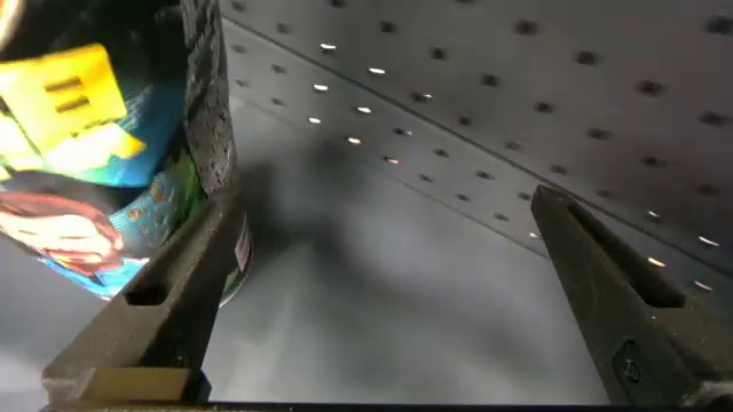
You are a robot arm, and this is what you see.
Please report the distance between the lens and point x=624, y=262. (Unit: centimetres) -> 9 cm
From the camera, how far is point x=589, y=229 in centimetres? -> 10 cm
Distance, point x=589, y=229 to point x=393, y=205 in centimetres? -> 15 cm
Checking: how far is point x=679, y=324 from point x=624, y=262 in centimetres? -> 2 cm
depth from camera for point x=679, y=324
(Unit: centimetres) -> 7 cm
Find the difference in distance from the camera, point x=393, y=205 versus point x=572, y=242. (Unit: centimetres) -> 14 cm
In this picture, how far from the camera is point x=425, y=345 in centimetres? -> 21 cm
